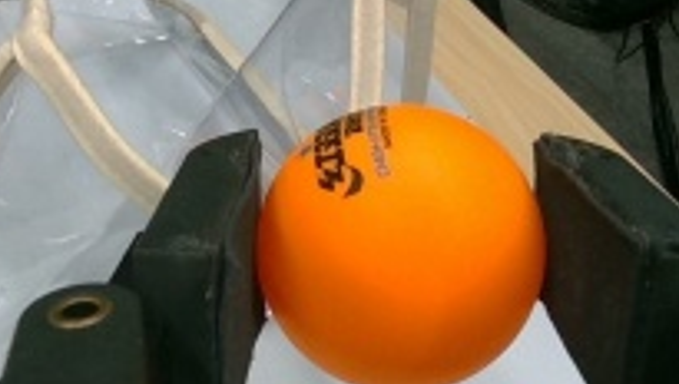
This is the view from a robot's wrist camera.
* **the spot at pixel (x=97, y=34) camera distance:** 43.2cm
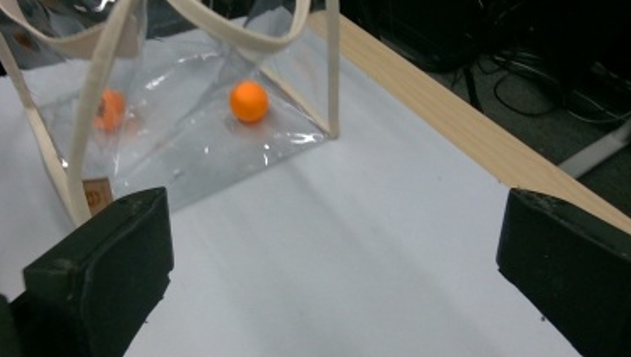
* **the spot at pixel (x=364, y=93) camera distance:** 44.2cm
